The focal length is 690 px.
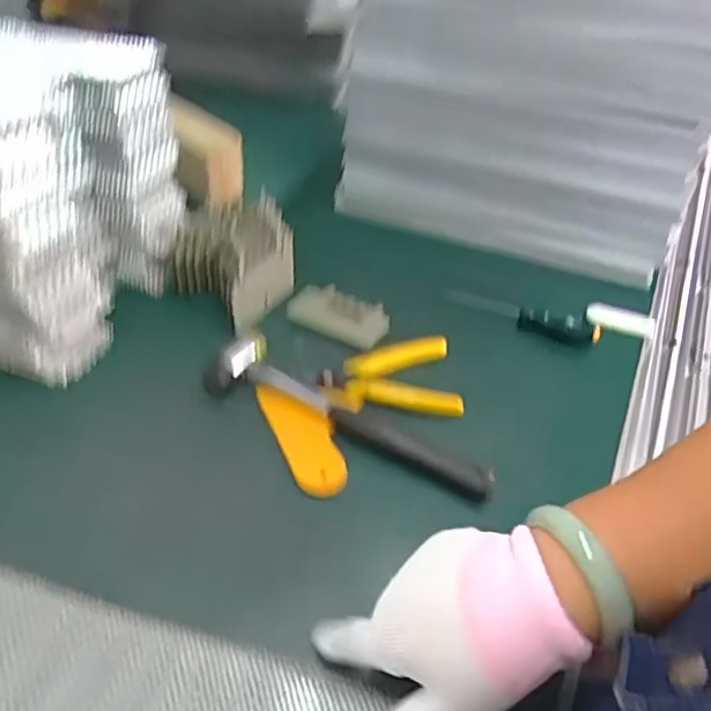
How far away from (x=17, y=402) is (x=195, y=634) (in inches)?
10.88

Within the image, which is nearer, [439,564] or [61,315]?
[439,564]

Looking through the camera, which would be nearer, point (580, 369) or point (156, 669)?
point (156, 669)

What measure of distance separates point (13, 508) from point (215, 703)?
10.84 inches

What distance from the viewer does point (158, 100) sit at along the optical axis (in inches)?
22.17

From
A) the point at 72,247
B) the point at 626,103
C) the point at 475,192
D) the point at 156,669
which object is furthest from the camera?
the point at 475,192

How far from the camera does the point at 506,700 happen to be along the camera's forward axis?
0.30m

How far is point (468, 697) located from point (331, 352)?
33.1 centimetres

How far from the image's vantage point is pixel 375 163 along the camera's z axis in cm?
70.5

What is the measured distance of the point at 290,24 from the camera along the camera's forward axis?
3.049 ft

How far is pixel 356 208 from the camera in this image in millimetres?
737

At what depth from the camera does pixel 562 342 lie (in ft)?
2.02

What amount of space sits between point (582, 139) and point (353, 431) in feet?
1.12

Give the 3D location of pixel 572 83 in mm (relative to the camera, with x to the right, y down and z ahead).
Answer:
(183, -227, 606)

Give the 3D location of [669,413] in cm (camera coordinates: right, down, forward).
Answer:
(38.3, 7.2, 84.2)

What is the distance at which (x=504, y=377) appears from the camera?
628 mm

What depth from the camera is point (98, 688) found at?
35.7 cm

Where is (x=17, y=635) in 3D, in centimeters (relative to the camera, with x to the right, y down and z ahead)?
(-19.2, 15.9, 37.4)

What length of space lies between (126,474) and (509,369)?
34.4 centimetres

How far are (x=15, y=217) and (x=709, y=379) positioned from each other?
0.78m

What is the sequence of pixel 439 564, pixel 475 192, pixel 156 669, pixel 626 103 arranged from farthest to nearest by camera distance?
pixel 475 192
pixel 626 103
pixel 156 669
pixel 439 564

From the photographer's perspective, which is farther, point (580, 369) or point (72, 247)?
point (580, 369)

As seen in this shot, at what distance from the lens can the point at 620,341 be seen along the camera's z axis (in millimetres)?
612
